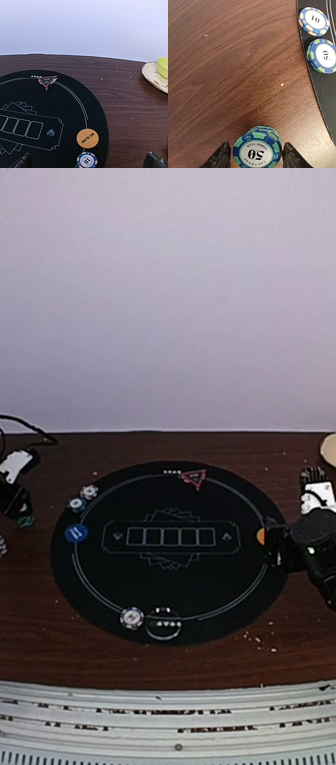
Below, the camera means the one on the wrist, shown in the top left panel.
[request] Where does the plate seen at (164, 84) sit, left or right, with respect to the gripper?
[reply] Right
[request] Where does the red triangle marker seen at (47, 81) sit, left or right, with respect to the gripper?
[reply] Left
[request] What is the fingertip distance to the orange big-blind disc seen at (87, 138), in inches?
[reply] 7.6 inches
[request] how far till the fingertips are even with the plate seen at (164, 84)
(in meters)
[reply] 0.346 meters
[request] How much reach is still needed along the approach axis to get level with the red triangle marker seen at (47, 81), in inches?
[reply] 12.9 inches
